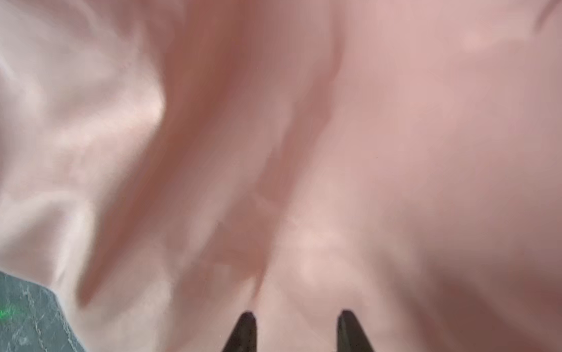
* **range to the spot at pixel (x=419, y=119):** 5.6 inches
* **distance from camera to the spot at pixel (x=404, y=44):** 5.8 inches
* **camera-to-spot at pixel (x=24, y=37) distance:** 3.5 inches
